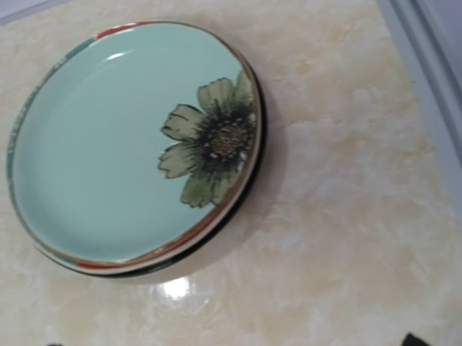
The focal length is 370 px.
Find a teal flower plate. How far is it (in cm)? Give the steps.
Position in the image: (123, 144)
Endpoints: (52, 259), (219, 39)
Size in the image = √((219 − 52)² + (259 − 39)²) = 276 px
Real size ≈ 20.2 cm
Depth = focal length × real size / size in the image = 370 × 20.2 / 276 = 27.1 cm
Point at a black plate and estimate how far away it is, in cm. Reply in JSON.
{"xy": [235, 210], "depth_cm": 23.7}
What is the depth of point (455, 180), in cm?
24.8
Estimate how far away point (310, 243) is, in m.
0.25
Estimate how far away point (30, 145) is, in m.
0.29
